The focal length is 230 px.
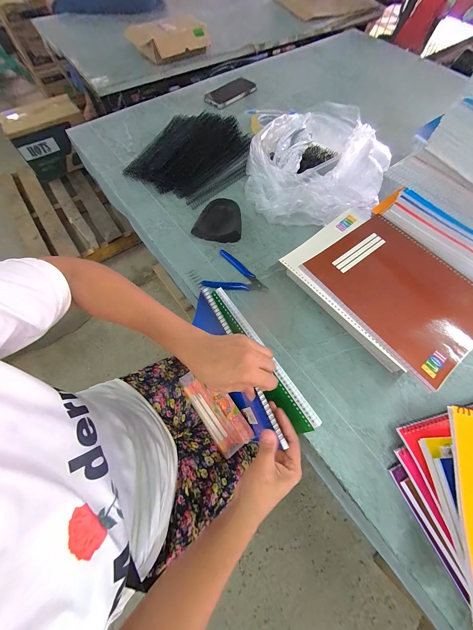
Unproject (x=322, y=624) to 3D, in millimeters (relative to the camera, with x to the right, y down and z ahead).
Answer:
(322, 1157, 851)

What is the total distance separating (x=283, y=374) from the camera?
33.1cm

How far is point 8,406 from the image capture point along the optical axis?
0.200 meters

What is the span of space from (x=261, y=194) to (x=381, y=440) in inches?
20.00

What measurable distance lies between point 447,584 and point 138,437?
0.440 m

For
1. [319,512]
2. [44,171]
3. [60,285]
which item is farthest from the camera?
[44,171]

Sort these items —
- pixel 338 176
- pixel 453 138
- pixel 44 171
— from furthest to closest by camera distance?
1. pixel 44 171
2. pixel 338 176
3. pixel 453 138

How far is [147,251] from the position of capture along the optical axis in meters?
1.613

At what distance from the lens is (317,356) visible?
387 millimetres

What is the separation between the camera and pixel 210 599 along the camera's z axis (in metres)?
0.250

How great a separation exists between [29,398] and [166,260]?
0.322 meters

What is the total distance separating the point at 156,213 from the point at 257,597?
4.604 feet

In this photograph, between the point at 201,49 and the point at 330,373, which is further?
the point at 201,49

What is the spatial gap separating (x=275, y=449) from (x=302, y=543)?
1.044 meters

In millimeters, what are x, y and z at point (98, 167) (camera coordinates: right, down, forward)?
(-375, -399, 618)

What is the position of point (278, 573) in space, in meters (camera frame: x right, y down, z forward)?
(0.165, 1.024, 0.904)

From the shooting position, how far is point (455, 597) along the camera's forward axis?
0.893ft

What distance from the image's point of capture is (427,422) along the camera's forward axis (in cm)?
32.7

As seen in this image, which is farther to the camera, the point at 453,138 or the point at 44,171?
the point at 44,171

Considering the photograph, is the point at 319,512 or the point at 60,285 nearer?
the point at 60,285

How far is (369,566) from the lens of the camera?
0.909 metres

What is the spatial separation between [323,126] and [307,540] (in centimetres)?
144.9

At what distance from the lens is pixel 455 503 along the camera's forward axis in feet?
0.833
